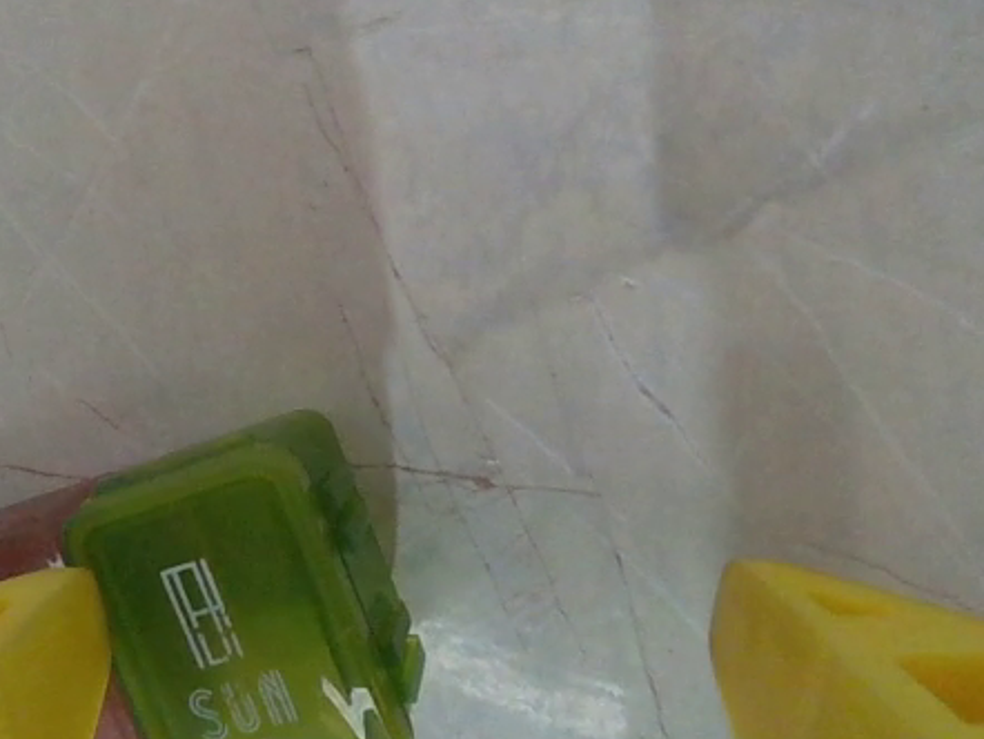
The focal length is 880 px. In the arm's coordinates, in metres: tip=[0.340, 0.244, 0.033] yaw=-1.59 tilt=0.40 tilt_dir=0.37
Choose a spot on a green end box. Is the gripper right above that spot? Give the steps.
Green end box: at (270, 657)
Spot straight below the gripper: (427, 541)
Gap right in the picture ~ -0.015 m
Gap up in the picture ~ -0.005 m
Picture right, in the arm's axes = (cos(yaw), sin(yaw)) = (cos(-1.59), sin(-1.59)) = (-0.019, -1.000)
Picture up, in the arm's axes = (-sin(yaw), cos(yaw)) = (1.000, -0.019)
Move = gap right * picture right + gap up * picture up = -0.015 * (-0.019, -1.000) + (-0.005) * (1.000, -0.019) = (-0.005, 0.015) m
Goal = tip + move = (0.340, 0.244) + (-0.005, 0.015) = (0.335, 0.259) m
Length of the move = sqrt((-0.005)**2 + 0.015**2) = 0.016 m
Lined up (within 0.02 m)? 0.016 < 0.02, so yes
